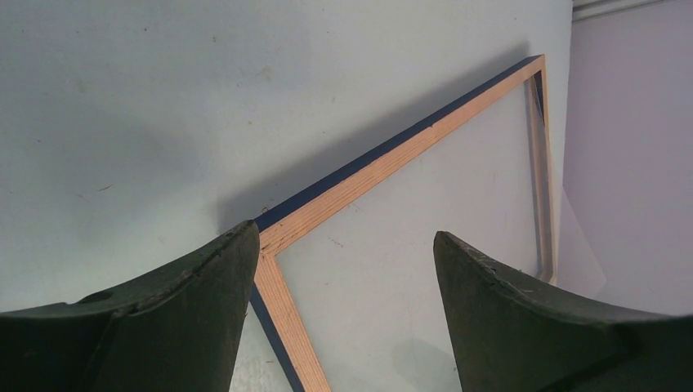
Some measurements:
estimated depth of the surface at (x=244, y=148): 17.3 centimetres.
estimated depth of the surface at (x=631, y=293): 58.6 centimetres.
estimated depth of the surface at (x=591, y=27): 56.7 centimetres.
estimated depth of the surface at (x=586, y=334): 5.4 centimetres.
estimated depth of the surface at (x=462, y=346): 11.2 centimetres.
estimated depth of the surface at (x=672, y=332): 4.3 centimetres.
